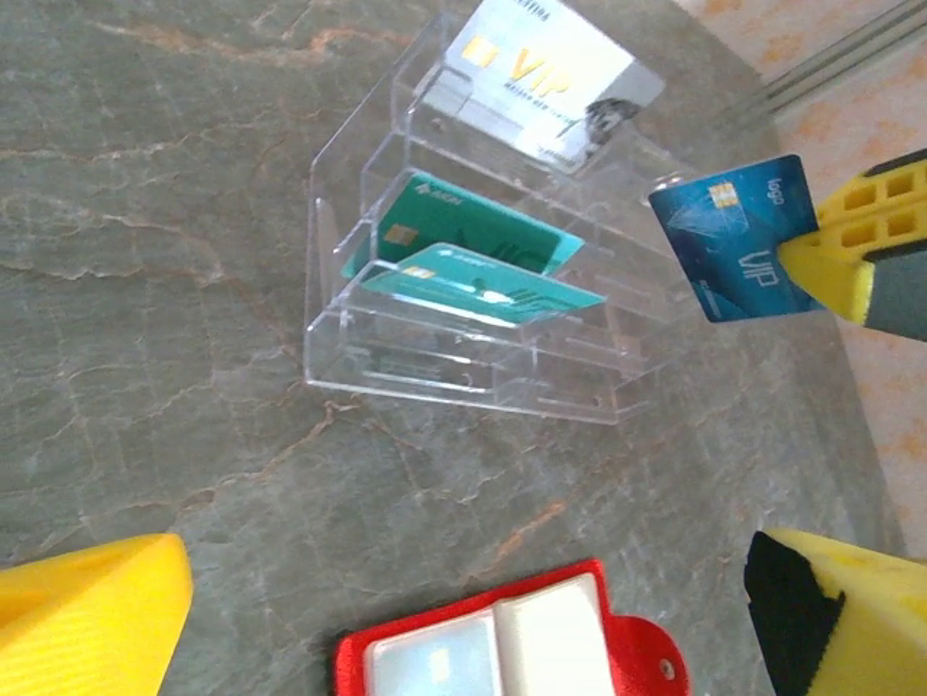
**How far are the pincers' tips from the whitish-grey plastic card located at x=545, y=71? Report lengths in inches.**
7.1 inches

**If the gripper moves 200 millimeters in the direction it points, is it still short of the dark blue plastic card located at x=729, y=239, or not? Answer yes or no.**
no

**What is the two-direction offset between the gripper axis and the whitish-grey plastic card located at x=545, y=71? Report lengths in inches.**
right 1.1 inches, up 2.9 inches

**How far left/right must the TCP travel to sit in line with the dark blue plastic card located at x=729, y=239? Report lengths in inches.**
right 4.3 inches

